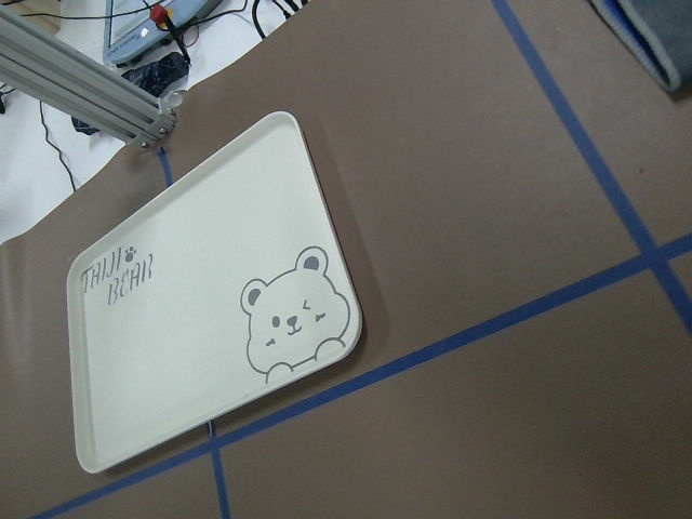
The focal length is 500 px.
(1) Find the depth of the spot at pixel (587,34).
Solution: That's 0.370 meters.
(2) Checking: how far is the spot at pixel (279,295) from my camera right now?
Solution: The spot at pixel (279,295) sits about 0.462 meters away.
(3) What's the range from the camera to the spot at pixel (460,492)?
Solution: Somewhere near 0.343 meters.
